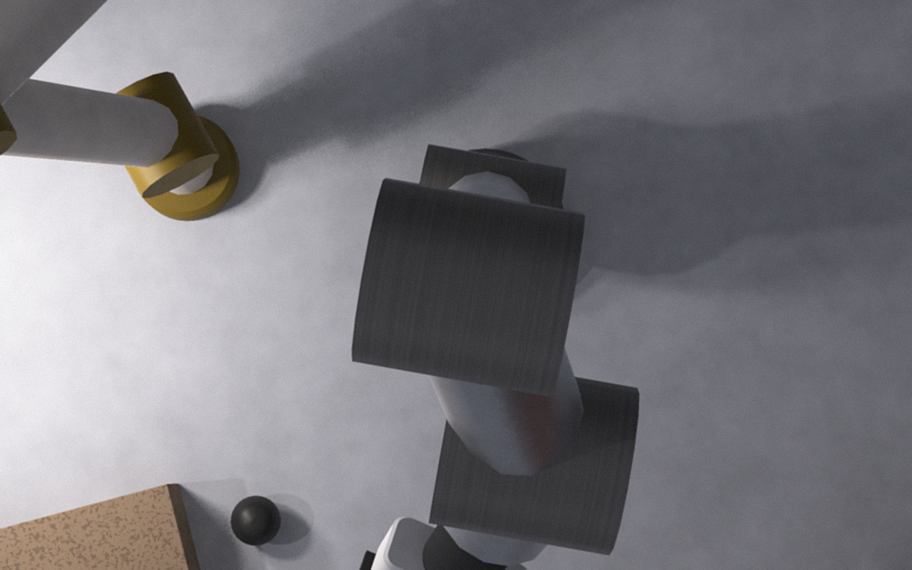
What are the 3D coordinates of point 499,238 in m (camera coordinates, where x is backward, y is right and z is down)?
(-1.060, 0.024, -0.026)

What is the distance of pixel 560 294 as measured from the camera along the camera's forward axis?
3.448 ft

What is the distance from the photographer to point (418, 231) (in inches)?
41.68

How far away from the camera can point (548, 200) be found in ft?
5.11

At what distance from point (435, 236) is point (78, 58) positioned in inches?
29.68

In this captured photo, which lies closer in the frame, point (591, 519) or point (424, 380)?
point (591, 519)

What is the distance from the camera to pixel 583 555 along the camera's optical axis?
1674 millimetres

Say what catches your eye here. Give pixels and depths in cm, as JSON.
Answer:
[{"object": "ball", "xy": [256, 520], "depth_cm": 163.4}]

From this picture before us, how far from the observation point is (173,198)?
1.67 meters

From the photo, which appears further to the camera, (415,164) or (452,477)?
(415,164)

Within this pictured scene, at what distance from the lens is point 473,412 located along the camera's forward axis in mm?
1129

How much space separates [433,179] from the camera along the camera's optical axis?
1.56 metres

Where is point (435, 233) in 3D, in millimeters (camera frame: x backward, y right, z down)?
(-1059, -11, -28)

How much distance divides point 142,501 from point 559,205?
16.72 inches

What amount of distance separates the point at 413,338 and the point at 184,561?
2.007 feet

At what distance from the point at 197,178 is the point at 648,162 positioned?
1.300ft

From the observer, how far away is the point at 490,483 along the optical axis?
1175mm
